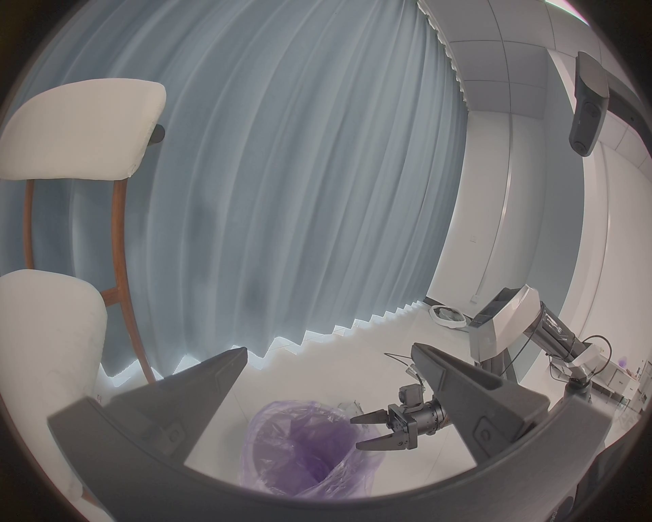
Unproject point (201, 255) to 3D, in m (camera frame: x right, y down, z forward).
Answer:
(-0.338, -0.016, 0.415)

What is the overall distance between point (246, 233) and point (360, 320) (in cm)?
94.6

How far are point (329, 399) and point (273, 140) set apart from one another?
35.80 inches

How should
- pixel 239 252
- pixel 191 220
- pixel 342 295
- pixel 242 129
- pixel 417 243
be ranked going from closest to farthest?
pixel 242 129
pixel 191 220
pixel 239 252
pixel 342 295
pixel 417 243

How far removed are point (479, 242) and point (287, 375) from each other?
7.162 feet

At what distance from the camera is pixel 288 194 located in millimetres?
504

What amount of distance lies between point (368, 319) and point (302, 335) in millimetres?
592

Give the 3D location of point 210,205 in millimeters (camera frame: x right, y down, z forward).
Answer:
(-292, -141, 383)

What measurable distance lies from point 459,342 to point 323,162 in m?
1.671

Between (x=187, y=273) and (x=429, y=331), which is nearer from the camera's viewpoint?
(x=187, y=273)

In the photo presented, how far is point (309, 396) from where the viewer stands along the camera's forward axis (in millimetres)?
549

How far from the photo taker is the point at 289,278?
0.693 meters

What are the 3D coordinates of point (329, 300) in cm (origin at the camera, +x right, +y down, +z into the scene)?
(1.5, 19.7, 85.8)

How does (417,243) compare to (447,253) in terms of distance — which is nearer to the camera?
(417,243)

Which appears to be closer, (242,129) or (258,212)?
(242,129)

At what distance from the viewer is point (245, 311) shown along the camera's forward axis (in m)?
0.595

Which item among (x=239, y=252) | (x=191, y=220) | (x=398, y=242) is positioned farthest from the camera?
(x=398, y=242)

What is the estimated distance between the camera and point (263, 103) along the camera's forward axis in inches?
14.24

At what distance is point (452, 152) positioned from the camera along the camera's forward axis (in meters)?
1.244

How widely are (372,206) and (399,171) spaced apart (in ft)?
0.934

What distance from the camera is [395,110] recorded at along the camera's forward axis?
2.119ft

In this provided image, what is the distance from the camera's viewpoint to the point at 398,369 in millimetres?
797

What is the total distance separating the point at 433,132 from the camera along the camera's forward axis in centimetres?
92.1
